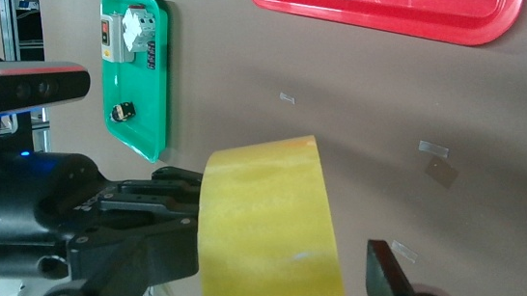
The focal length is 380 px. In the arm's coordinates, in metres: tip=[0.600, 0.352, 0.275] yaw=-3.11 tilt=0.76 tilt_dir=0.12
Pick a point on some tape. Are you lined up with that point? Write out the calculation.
Tape: at (268, 226)
Spot straight below the gripper: (260, 247)
Offset right in the picture ≈ 0.006 m
Offset up in the picture ≈ 0.013 m
Picture right, in the arm's axes = (cos(yaw), sin(yaw)) = (cos(-3.11), sin(-3.11)) = (-1.000, -0.032)
Picture up, in the arm's axes = (-sin(yaw), cos(yaw)) = (0.032, -1.000)
Move = offset right × picture right + offset up × picture up = 0.006 × (-1.000, -0.032) + 0.013 × (0.032, -1.000) = (-0.006, -0.013) m
Goal = tip + move = (0.600, 0.352) + (-0.006, -0.013) = (0.594, 0.339) m
Length of the move = √((-0.006)² + (-0.013)²) = 0.014 m
Lined up (within 0.02 m)? 0.014 < 0.02, so yes
